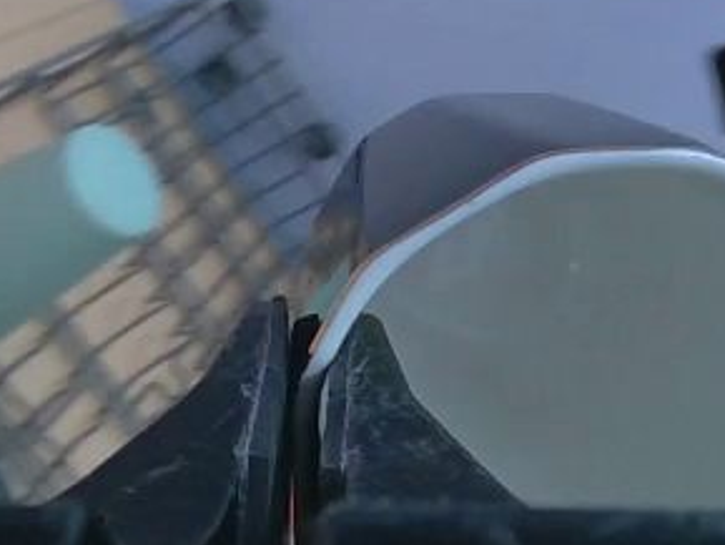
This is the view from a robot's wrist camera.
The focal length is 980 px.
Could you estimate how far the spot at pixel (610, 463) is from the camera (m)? 0.167
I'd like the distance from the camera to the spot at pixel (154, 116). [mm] 760
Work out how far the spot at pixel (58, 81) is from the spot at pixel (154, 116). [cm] 9.3
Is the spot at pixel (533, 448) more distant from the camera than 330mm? no
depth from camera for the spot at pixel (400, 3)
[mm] 753
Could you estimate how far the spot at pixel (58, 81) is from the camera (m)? 0.685
